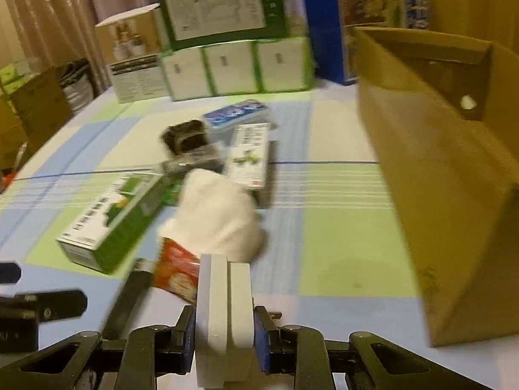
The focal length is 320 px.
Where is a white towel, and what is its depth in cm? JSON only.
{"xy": [216, 218], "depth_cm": 24.5}
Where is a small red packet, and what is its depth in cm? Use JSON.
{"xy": [176, 274], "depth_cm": 23.5}
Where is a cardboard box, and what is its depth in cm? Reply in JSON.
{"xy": [462, 121], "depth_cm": 11.3}
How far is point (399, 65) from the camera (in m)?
0.184
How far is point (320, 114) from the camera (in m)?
0.420
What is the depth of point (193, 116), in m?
0.489
